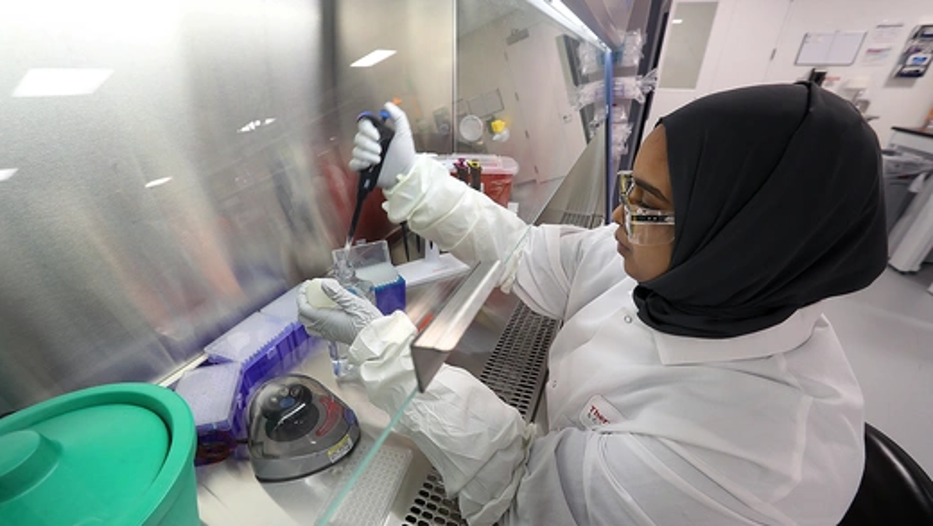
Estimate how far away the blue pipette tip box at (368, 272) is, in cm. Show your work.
Opposite edges: (333, 276), (401, 276)
Physical size ~ 17.6 cm
Size in pixels = 401 - 333 = 68 px
Focal length ~ 370 px
Distance from the camera = focal length * physical size / size in pixels = 370 * 17.6 / 68 = 95.8 cm
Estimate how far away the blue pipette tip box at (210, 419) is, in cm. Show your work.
Opposite edges: (208, 365), (208, 464)
Physical size ~ 16.4 cm
Size in pixels = 464 - 365 = 99 px
Distance from the camera = focal length * physical size / size in pixels = 370 * 16.4 / 99 = 61.3 cm
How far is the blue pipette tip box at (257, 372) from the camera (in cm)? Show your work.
Opposite edges: (304, 331), (228, 426)
Physical size ~ 25.4 cm
Size in pixels = sqrt((304 - 228)**2 + (426 - 331)**2) = 122 px
Distance from the camera = focal length * physical size / size in pixels = 370 * 25.4 / 122 = 77.0 cm
